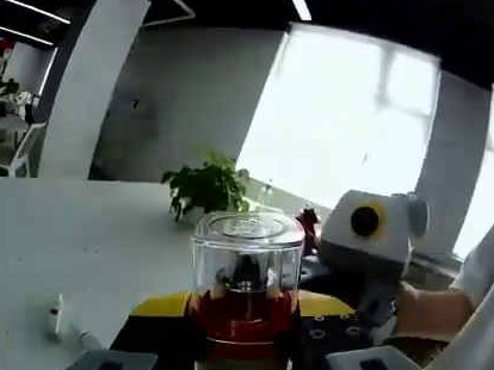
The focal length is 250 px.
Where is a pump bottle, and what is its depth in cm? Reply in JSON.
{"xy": [241, 351], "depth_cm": 7.8}
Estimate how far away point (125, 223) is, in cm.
87.5
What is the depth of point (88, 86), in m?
2.353
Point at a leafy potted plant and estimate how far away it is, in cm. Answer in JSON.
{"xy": [204, 187], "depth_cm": 101.7}
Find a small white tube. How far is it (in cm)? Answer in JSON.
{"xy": [55, 316], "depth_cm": 31.0}
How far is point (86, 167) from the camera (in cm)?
271.6
